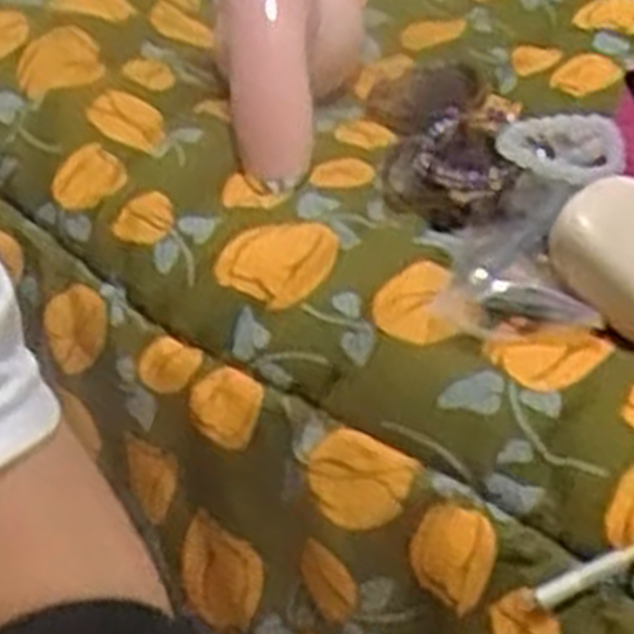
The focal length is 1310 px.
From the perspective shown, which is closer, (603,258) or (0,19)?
(603,258)

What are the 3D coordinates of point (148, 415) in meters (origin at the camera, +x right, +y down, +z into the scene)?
(-0.070, 0.041, 0.544)

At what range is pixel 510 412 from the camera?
1.593 feet

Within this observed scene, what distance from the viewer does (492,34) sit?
0.724 meters

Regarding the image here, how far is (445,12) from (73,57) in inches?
8.44

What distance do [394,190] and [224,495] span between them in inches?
6.55

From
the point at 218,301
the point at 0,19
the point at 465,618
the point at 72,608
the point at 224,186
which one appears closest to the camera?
the point at 72,608

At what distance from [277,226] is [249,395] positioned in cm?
8.5

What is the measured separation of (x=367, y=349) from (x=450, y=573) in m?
0.099

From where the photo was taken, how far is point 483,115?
640 millimetres

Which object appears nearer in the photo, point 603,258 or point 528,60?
point 603,258

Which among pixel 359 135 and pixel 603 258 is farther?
pixel 359 135

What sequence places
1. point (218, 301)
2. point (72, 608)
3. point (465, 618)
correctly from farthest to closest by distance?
point (218, 301)
point (465, 618)
point (72, 608)

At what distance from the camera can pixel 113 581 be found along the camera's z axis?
0.992 feet

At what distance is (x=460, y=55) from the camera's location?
0.710m

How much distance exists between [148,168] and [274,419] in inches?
6.20

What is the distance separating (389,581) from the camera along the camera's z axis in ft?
1.603

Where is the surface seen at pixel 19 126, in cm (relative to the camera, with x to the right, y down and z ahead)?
(-14.4, -9.1, 64.0)

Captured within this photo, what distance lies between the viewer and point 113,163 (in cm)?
61.5

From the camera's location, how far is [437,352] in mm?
514

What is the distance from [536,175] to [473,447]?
15.1 cm

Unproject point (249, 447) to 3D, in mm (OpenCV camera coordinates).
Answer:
(-27, 52, 523)

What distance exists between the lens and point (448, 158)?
60.3cm
